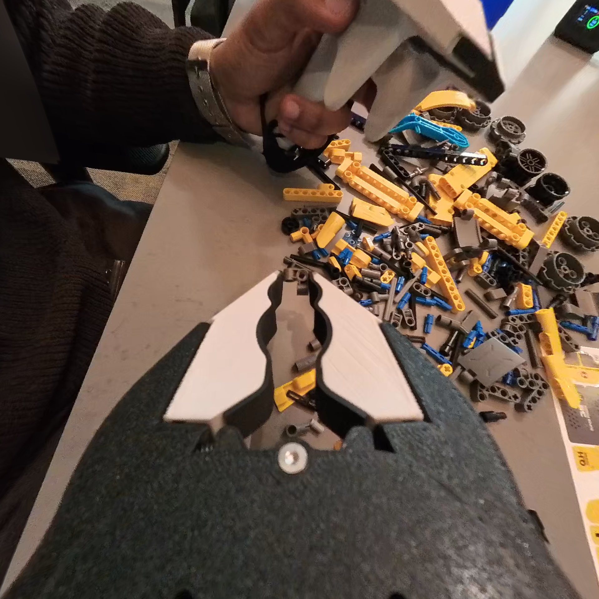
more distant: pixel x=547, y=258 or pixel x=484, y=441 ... pixel x=547, y=258
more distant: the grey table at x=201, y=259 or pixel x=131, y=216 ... pixel x=131, y=216
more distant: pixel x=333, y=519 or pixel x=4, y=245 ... pixel x=4, y=245
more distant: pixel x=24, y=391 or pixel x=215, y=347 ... pixel x=24, y=391
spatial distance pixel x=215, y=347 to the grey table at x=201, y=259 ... 139 millimetres
